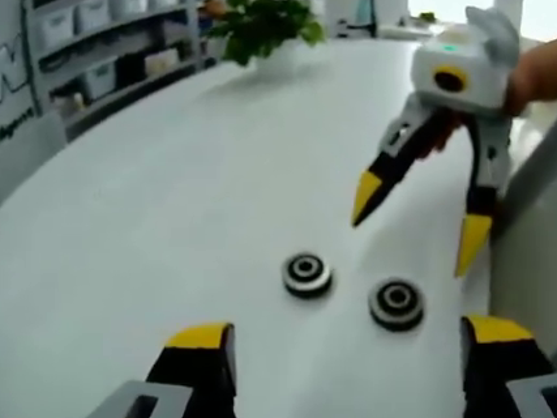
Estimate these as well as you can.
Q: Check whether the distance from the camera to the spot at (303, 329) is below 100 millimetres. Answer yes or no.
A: No.
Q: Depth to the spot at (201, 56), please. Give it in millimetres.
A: 2173 millimetres.
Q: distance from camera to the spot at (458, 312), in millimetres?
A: 181 millimetres.
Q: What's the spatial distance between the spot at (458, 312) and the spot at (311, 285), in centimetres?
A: 12.6 centimetres.
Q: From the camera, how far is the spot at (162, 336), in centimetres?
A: 22.1 centimetres.
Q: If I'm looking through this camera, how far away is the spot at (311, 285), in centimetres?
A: 21.7 centimetres.
